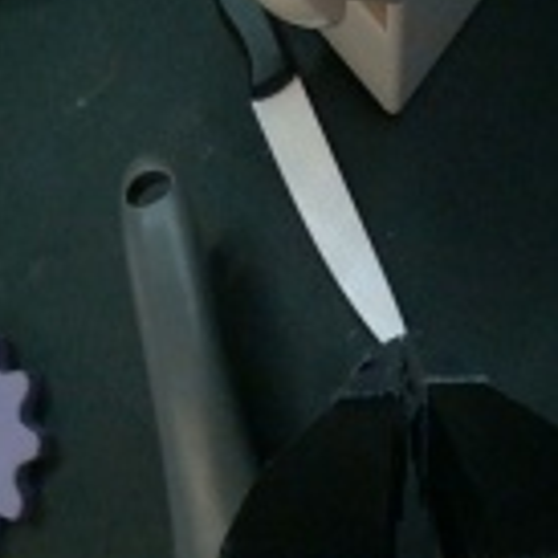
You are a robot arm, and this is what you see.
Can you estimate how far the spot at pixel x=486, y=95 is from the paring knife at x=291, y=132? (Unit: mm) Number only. 63
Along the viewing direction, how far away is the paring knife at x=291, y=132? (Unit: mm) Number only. 207
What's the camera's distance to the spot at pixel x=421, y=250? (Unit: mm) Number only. 196
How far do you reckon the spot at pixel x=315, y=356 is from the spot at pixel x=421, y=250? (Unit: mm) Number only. 41
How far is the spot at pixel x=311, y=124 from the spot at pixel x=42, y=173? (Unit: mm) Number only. 89
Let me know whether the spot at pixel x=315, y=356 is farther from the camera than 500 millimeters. No
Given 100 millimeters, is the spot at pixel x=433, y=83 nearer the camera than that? No
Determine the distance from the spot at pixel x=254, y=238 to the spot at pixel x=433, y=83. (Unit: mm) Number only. 68
